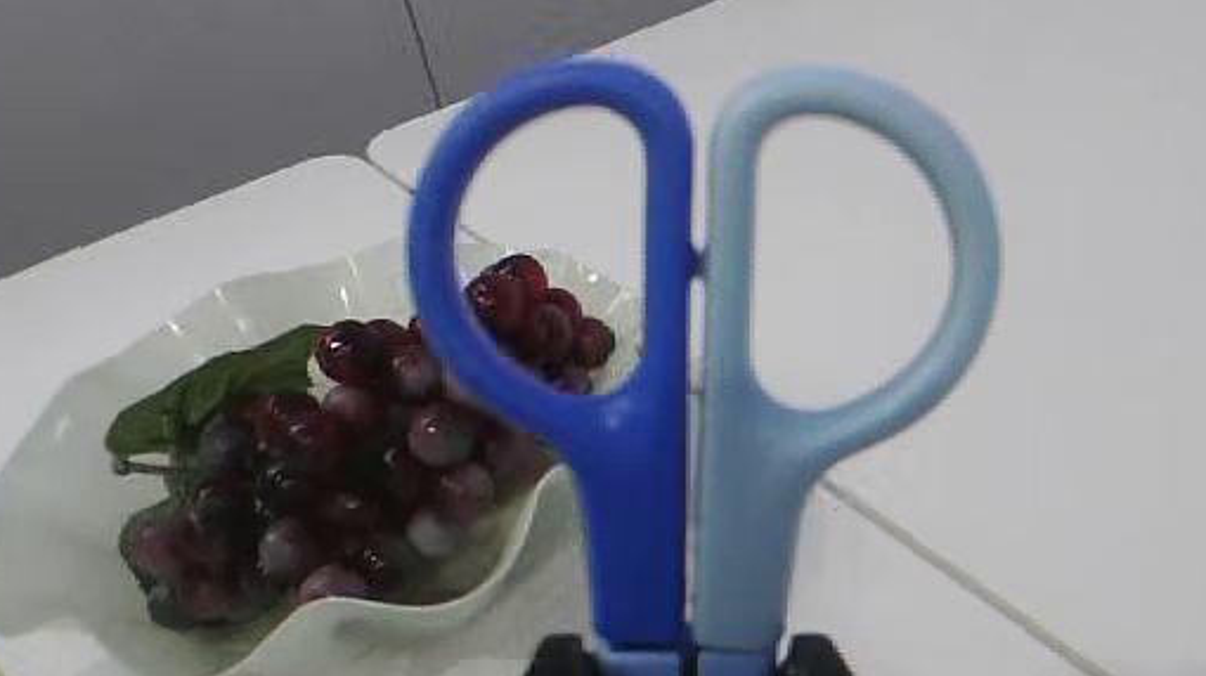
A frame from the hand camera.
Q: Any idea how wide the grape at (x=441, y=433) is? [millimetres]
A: 18 millimetres
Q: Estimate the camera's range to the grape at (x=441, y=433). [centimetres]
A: 32.7 centimetres
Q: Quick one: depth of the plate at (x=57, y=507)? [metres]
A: 0.386 metres
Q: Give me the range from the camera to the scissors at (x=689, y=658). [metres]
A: 0.108 metres
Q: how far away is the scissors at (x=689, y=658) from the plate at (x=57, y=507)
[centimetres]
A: 34.7 centimetres
